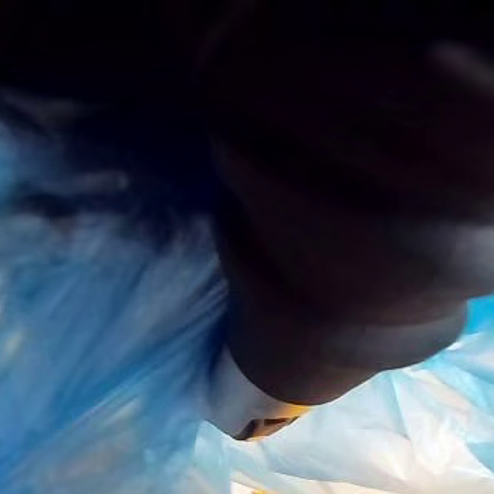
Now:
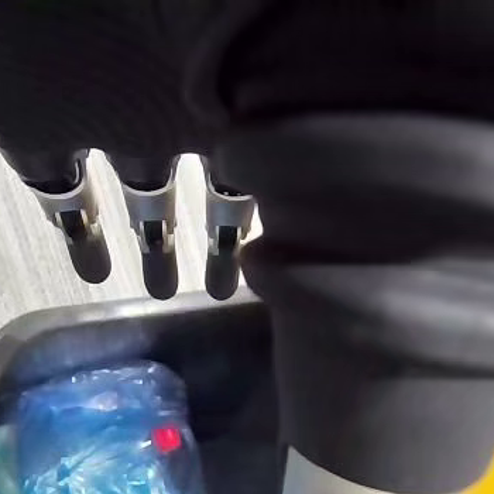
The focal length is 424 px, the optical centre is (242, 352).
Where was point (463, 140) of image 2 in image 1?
moved
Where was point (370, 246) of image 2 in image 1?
on the gripper
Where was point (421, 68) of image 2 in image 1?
on the gripper
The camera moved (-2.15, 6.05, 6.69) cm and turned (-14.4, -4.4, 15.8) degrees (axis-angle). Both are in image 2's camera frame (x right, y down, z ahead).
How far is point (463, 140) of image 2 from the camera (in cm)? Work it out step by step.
Same point in image 1: it moved, so can't triangulate
Depth ≈ 5.5 cm
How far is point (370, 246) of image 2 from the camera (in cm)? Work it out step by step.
Same point in image 1: it moves with the camera, so can't triangulate
Depth ≈ 5.7 cm
